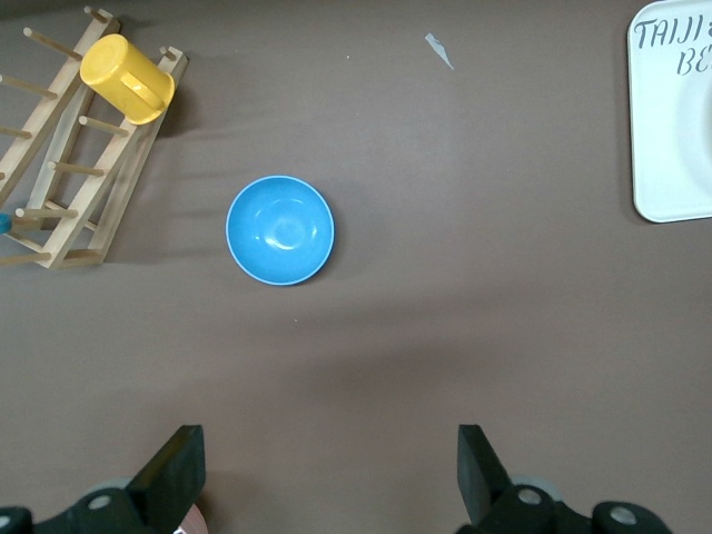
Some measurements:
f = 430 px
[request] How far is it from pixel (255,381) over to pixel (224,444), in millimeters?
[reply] About 110 millimeters, straight-line.
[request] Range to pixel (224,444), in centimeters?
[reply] 62.4 centimeters or so.
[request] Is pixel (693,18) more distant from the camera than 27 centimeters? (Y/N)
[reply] Y
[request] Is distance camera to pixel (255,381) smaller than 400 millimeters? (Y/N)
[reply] N
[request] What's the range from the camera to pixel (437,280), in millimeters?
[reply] Its depth is about 577 millimeters.
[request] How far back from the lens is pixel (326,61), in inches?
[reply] Estimated at 21.7 inches.
